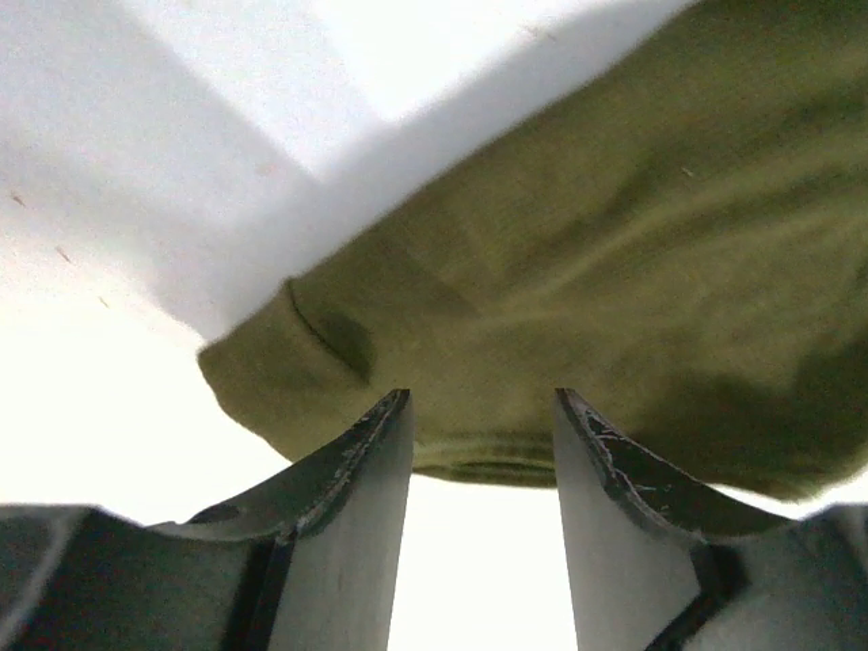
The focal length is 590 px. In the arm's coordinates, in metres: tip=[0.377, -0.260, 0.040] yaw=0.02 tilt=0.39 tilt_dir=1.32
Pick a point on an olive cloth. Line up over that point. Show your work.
Olive cloth: pixel (739, 250)
Going straight down, the gripper lands at: (473, 358)
Gap right in the image ~ 0.070 m
Gap up in the image ~ 0.033 m
Image right, in the arm's axes = (cos(yaw), sin(yaw)) = (cos(0.02), sin(0.02)) = (1.000, 0.020)
Image up, in the arm's axes = (-sin(yaw), cos(yaw)) = (-0.020, 1.000)
Move = gap right * image right + gap up * image up = 0.070 * (1.000, 0.020) + 0.033 * (-0.020, 1.000) = (0.069, 0.034) m
Target = tip + move = (0.377, -0.260) + (0.069, 0.034) = (0.446, -0.226) m
Length of the move = sqrt(0.069**2 + 0.034**2) = 0.077 m
Lined up before moving (within 0.02 m)? 0.077 >= 0.02, so no
